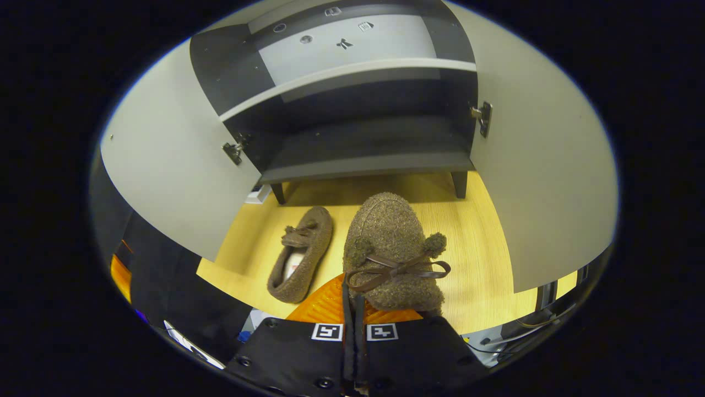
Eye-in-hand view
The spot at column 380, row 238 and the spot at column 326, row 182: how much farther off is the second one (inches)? 14.3
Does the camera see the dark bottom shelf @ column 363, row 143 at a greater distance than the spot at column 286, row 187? Nope.
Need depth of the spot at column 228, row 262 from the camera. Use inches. 15.3
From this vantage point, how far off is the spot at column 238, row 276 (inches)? 14.0
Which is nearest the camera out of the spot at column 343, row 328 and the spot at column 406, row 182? spot at column 343, row 328
